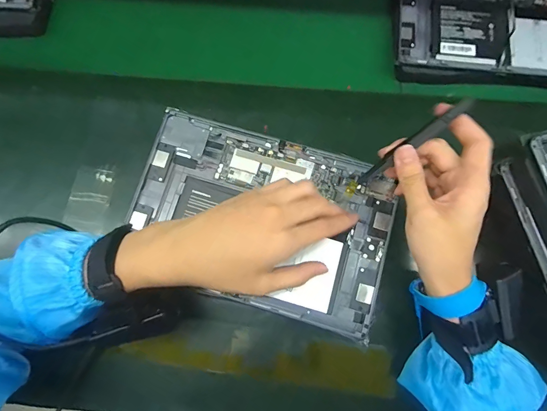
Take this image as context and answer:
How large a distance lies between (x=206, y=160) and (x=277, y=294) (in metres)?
0.15

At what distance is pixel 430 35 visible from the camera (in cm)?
41.4

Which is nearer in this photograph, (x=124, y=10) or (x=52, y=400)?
(x=52, y=400)

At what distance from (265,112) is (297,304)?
240 millimetres

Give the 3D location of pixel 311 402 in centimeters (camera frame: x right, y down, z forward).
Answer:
(4.0, 20.6, 34.8)

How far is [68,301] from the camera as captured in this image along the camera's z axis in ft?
0.91

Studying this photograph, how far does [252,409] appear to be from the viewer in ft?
1.15

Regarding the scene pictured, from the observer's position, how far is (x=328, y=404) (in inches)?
13.74

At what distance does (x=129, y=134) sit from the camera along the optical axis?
1.464 feet

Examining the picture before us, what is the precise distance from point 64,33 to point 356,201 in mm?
469

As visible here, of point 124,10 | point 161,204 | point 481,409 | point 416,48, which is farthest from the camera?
point 124,10

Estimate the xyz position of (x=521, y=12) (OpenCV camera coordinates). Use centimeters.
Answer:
(32.5, -25.4, 42.0)

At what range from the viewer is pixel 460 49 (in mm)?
409

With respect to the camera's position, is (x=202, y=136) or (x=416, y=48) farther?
(x=416, y=48)

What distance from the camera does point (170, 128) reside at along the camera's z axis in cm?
35.0

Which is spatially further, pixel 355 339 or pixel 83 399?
pixel 83 399

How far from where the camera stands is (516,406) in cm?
26.2

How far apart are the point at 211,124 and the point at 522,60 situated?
15.39 inches

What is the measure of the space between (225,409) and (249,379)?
38 millimetres

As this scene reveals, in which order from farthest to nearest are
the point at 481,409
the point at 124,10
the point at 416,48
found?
the point at 124,10, the point at 416,48, the point at 481,409

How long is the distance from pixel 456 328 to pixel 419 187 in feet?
0.40

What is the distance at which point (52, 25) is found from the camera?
469mm

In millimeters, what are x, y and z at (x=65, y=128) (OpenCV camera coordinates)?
(-286, -106, 459)
